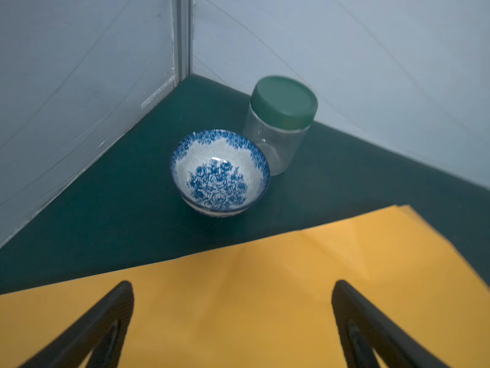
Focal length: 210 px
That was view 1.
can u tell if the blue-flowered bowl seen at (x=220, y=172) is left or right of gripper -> left
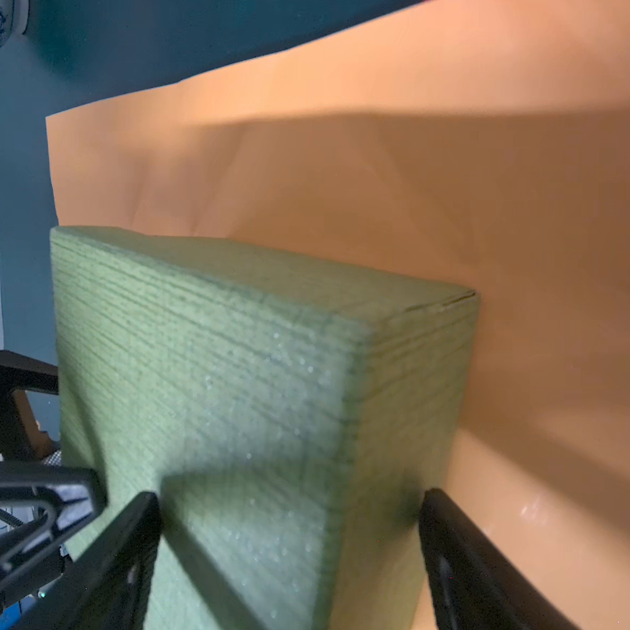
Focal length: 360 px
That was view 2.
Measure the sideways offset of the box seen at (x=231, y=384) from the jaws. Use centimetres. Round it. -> 1 to the left
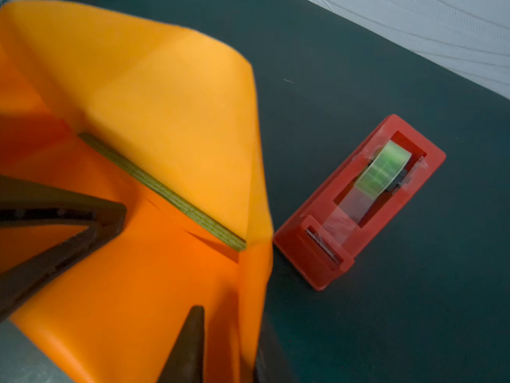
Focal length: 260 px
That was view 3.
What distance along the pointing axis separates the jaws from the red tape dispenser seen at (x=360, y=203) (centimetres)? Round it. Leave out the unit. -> 11
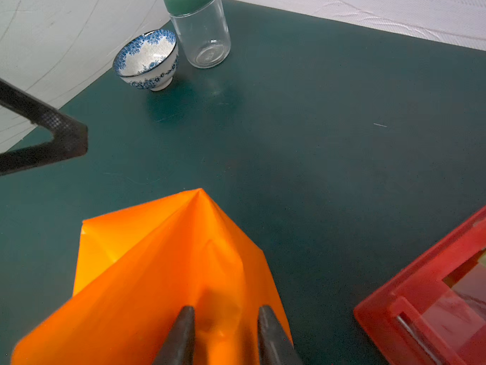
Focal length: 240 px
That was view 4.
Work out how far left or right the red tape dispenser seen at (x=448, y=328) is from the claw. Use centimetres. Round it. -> 12 to the right
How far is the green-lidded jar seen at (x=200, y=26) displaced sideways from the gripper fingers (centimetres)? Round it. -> 3 to the left
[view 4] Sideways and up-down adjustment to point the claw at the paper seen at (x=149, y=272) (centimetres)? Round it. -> 3 to the left, 2 up
